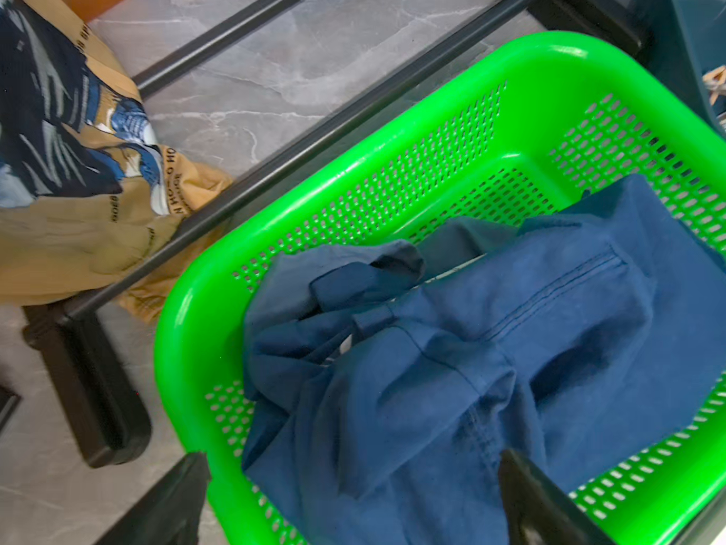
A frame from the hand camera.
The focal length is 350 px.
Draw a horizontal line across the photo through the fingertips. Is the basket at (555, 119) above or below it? above
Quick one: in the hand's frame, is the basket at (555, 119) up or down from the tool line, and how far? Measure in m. 0.060 m up
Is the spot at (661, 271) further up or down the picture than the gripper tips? up
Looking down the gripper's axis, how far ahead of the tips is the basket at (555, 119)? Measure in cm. 25.7 cm
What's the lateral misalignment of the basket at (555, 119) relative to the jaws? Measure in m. 0.167 m to the right
